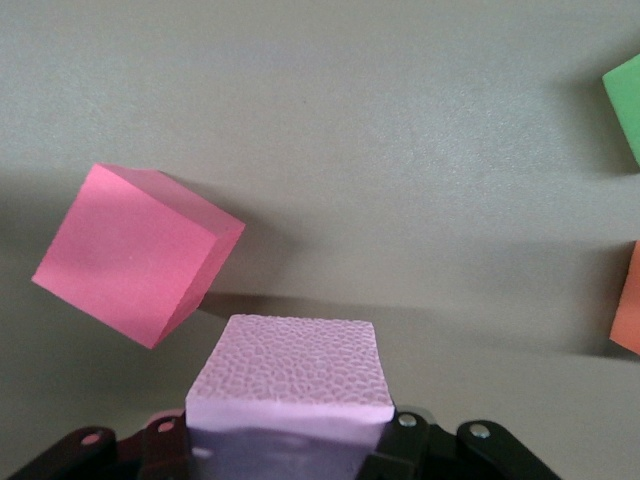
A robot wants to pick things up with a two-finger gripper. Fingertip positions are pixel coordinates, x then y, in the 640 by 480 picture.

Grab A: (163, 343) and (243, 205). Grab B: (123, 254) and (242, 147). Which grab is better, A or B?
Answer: A

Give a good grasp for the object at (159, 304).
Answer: [[99, 158], [256, 249]]

